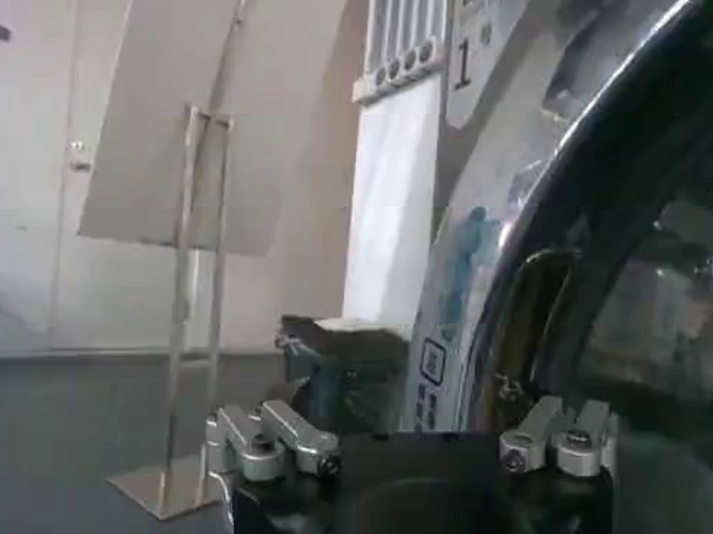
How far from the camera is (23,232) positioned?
2.748 m

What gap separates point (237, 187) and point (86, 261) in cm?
193.7

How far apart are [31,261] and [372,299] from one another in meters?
2.098

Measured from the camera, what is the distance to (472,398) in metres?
0.231

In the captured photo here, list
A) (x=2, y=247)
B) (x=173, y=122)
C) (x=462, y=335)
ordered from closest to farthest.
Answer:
(x=462, y=335), (x=173, y=122), (x=2, y=247)

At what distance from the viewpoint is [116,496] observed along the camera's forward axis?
4.112 feet

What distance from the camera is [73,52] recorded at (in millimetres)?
2826

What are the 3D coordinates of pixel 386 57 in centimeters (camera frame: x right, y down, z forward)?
(11.8, -80.1, 181.4)

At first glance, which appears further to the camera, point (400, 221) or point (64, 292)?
point (64, 292)

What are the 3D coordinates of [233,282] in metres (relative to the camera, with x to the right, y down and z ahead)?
(-0.807, 0.101, 3.160)

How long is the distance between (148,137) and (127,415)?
119.4cm

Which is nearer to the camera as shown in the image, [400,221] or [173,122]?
[173,122]

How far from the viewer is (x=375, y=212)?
1.925 m

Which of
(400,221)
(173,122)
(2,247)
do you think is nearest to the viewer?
(173,122)

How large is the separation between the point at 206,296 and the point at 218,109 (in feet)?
6.436

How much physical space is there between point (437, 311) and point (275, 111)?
1336mm

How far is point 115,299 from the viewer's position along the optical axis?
298.9 centimetres

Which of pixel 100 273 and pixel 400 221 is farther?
pixel 100 273

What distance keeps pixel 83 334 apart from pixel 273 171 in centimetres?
208.4

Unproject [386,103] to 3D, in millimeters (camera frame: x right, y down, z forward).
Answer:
(121, -639, 1862)

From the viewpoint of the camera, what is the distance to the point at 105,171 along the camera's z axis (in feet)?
3.862

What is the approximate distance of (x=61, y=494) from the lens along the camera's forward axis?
4.121 feet

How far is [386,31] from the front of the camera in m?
1.826
